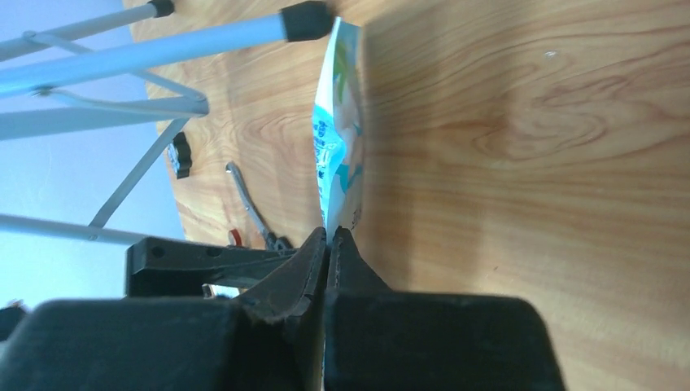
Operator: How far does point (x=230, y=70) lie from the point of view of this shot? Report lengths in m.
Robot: It's roughly 0.322 metres from the lens.
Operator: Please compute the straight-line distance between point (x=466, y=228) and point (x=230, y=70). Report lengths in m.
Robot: Straight line: 0.263 metres.
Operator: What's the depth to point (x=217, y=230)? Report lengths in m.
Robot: Around 0.497 metres.
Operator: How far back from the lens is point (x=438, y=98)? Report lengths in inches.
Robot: About 6.0 inches from the camera.
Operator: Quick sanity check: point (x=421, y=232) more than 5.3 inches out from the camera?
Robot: yep
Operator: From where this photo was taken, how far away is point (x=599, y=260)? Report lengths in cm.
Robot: It's about 11.8 centimetres away.
